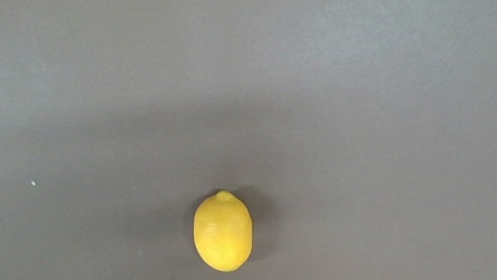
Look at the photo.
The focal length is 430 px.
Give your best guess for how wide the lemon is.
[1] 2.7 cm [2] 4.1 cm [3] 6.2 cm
[3] 6.2 cm
